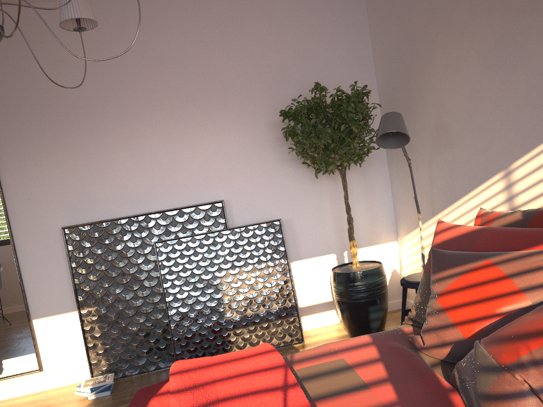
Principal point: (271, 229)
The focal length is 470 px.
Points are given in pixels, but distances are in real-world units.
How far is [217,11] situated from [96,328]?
268 centimetres

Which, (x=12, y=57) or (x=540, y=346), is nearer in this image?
(x=540, y=346)

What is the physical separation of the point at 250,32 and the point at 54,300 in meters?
2.65

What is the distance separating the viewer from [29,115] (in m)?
3.54

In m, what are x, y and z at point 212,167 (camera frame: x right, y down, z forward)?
(-0.48, -0.50, 3.84)

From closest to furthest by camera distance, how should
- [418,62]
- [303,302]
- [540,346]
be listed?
[540,346], [418,62], [303,302]

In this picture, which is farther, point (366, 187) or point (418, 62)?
point (366, 187)

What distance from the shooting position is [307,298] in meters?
4.09

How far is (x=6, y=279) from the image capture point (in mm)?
3572

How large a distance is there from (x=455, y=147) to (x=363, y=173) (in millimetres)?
1063

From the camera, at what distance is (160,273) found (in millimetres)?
3631

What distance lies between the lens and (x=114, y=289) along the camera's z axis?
365cm

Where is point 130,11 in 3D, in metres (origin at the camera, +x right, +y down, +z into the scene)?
(-1.09, -1.69, 3.63)

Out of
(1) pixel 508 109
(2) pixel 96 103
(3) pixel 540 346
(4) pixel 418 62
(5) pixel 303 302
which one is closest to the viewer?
(3) pixel 540 346

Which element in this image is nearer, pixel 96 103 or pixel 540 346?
pixel 540 346

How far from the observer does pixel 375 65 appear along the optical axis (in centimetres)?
404

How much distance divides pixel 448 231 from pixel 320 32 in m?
2.32

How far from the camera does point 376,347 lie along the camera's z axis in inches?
80.4

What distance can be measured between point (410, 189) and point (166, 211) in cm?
198

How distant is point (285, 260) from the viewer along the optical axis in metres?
3.81

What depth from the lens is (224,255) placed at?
12.2 ft

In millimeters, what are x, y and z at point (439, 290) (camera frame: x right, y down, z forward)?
(729, 267, 2039)

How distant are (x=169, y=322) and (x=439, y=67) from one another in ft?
8.76
